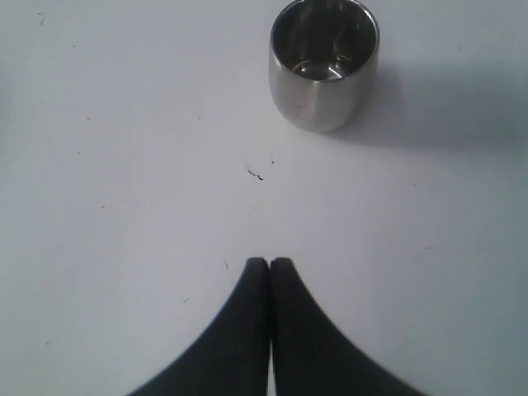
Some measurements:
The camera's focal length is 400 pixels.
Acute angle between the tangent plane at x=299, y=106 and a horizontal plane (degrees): 89
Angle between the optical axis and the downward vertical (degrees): 21
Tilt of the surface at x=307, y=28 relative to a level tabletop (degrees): 86
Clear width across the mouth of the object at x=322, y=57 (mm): 64
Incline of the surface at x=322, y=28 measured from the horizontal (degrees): 85
